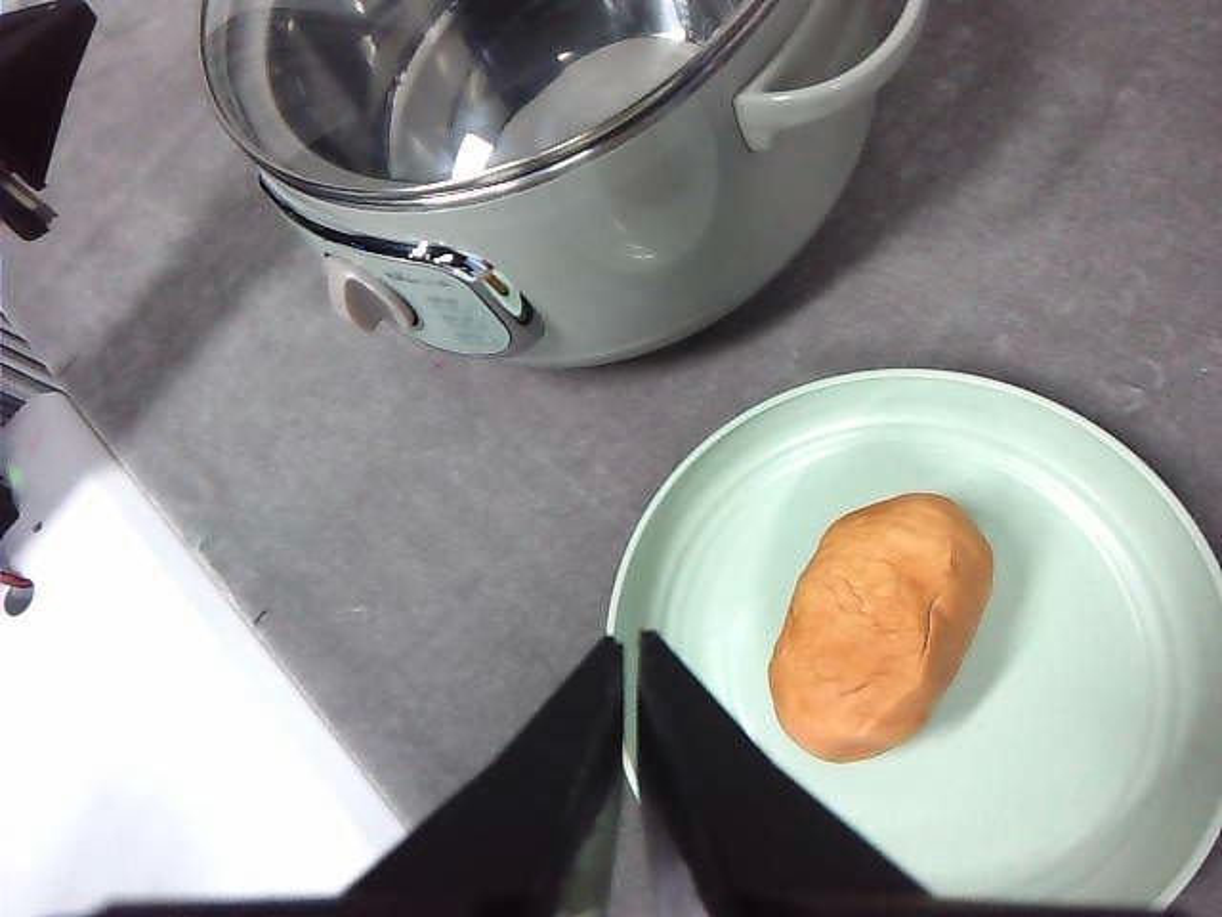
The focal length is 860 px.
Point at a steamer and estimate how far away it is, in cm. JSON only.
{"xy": [556, 230], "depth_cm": 27.7}
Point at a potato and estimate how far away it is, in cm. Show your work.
Position in the image: (879, 623)
Opposite edges: (808, 754), (947, 497)
Size in the image = √((947 - 808)² + (754 - 497)²) = 292 px
Real size ≈ 9.2 cm
Depth = focal length · real size / size in the image = 860 · 9.2 / 292 = 27.1 cm
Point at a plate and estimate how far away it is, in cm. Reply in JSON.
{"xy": [1089, 726], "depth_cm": 27.8}
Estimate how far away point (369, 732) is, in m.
0.361
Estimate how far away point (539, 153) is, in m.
0.260
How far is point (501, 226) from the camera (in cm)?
27.5
